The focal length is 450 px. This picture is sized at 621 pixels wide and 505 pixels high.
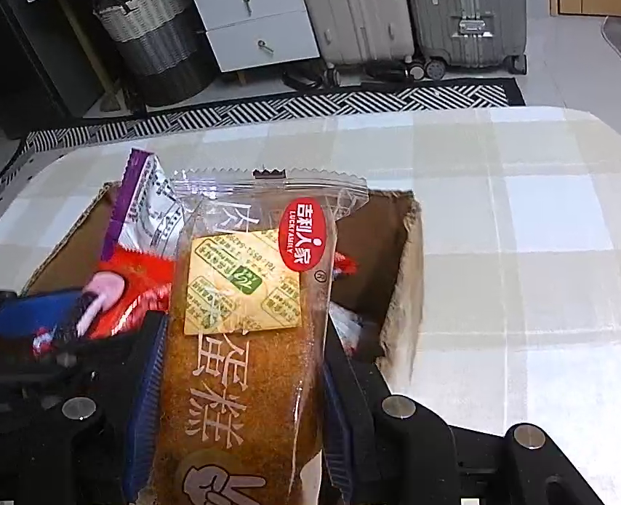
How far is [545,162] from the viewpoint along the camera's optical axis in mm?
318

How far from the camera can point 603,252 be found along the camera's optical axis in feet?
0.835

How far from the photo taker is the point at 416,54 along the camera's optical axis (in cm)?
128.4

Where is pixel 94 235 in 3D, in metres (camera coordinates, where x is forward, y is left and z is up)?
(0.253, 0.133, 0.009)

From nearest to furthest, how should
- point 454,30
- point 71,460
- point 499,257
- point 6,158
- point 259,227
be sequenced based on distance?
point 71,460 → point 259,227 → point 499,257 → point 454,30 → point 6,158

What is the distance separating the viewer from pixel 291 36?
1277 millimetres

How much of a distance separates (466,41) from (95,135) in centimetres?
135.4

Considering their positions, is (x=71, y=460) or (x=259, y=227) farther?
(x=259, y=227)

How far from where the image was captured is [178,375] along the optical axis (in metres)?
0.098

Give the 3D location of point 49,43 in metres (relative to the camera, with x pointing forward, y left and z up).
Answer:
(1.390, 1.005, 0.818)

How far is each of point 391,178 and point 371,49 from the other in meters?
1.086

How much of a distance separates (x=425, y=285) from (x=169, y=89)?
1.480 meters

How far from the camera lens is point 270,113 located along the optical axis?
133.8 cm

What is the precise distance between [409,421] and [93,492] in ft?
0.188

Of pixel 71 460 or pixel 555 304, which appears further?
pixel 555 304

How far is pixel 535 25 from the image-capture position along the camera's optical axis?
4.620ft

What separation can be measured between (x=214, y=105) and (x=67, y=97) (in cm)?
66.5

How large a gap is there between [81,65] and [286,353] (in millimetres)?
1911

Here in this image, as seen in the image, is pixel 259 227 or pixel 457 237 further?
pixel 457 237

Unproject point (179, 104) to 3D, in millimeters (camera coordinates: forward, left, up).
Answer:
(1530, 475, 545)

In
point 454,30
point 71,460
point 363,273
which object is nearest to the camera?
point 71,460

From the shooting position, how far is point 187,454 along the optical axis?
91 mm

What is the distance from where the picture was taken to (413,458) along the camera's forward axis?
0.225ft
